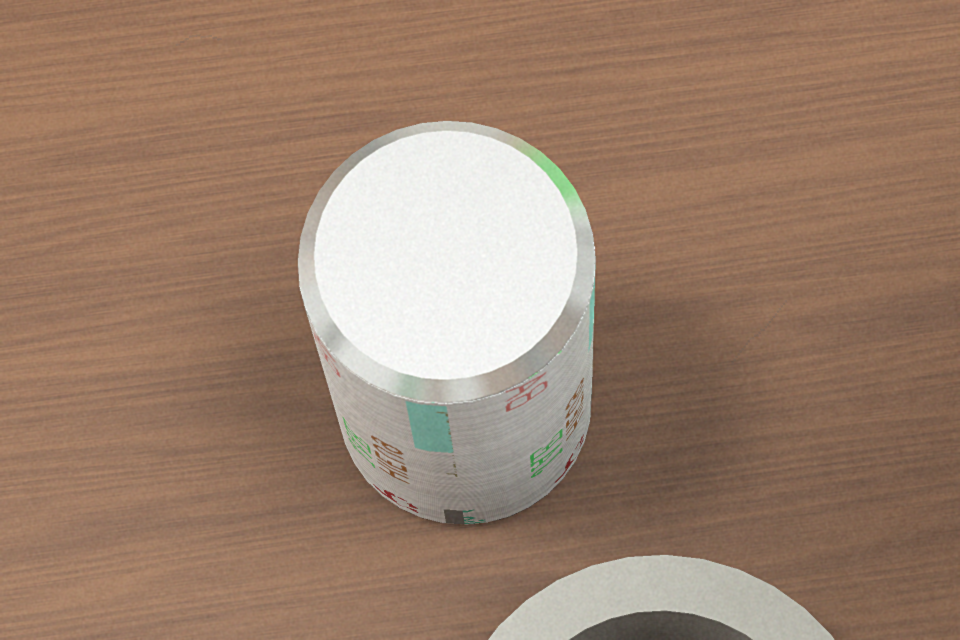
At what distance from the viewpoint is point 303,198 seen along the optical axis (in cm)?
74.0

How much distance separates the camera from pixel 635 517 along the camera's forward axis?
0.71m

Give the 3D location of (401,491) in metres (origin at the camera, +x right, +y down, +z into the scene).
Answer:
(-0.020, 0.043, 0.688)

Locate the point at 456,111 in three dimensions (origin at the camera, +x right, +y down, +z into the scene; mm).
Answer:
(-6, -57, 747)

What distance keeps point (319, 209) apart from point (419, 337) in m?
0.04

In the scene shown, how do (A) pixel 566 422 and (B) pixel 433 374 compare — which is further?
(A) pixel 566 422

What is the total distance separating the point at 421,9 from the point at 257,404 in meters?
0.12

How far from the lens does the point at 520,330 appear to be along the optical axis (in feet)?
1.96

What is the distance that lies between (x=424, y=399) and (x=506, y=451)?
5.3cm

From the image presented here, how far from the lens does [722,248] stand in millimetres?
732

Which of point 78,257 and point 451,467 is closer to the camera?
point 451,467

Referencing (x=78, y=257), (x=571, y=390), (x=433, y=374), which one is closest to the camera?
(x=433, y=374)

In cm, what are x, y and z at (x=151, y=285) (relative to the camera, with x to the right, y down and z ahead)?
(-8.8, -0.9, 73.4)

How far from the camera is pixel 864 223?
73.3cm

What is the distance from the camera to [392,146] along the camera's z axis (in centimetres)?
61.3

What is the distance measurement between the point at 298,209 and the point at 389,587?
0.351ft

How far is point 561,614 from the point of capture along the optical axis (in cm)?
65.4

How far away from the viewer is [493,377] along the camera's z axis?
0.60 meters

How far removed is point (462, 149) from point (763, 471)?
0.489ft

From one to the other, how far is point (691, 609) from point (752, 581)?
1.6 cm

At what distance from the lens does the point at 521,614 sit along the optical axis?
2.147ft

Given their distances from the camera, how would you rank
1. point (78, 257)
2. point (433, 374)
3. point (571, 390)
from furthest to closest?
point (78, 257) → point (571, 390) → point (433, 374)
